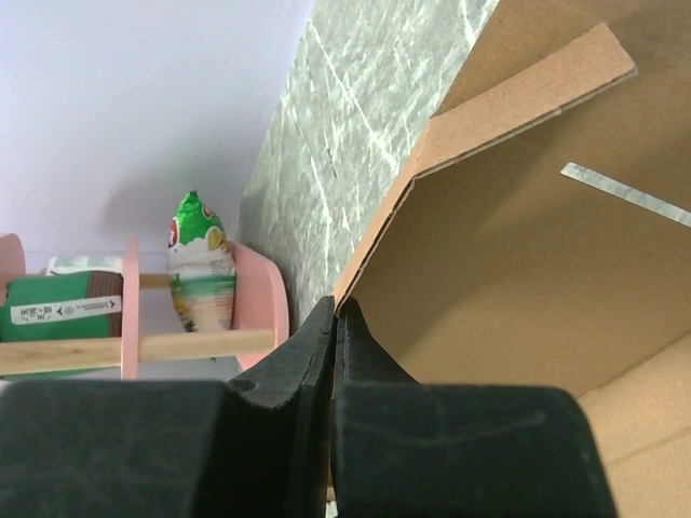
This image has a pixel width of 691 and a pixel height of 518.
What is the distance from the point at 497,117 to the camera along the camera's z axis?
0.089m

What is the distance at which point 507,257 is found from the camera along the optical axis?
14.0 centimetres

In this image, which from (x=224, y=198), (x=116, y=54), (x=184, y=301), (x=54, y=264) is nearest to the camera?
(x=116, y=54)

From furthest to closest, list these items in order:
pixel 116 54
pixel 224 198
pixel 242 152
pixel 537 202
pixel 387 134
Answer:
pixel 224 198 → pixel 242 152 → pixel 116 54 → pixel 387 134 → pixel 537 202

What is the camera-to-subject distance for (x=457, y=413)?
0.032 meters

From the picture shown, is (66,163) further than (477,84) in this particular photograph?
Yes

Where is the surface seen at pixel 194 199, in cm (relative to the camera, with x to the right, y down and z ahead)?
(-24.2, -8.8, 64.5)

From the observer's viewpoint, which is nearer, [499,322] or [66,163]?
[499,322]

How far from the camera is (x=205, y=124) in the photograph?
0.663m

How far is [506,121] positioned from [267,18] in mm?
545

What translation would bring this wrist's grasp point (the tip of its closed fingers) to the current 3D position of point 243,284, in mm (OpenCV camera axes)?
(-171, 25, 528)

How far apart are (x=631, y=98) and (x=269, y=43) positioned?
55.5 cm

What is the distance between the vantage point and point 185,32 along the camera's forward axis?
20.79 inches

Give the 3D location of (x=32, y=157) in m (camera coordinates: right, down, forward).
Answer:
(-0.491, -0.153, 0.643)

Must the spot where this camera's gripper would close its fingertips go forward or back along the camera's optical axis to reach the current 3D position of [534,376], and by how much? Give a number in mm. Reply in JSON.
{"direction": "forward", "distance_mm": 32}

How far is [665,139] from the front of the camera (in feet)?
0.367

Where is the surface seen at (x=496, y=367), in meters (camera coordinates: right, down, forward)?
(0.059, 0.046, 0.175)

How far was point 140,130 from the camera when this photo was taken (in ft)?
2.116

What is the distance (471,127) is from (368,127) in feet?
1.012

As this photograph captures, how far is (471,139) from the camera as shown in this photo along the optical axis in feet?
0.295

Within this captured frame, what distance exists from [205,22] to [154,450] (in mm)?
602

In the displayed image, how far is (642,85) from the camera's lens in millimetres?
102

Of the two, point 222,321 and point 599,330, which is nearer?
point 599,330

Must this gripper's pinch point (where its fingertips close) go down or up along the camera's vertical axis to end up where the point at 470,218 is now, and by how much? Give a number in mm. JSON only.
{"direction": "up", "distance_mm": 30}

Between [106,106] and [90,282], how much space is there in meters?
0.267

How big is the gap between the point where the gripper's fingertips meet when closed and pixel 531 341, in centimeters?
7.8

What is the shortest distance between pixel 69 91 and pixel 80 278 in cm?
26.3
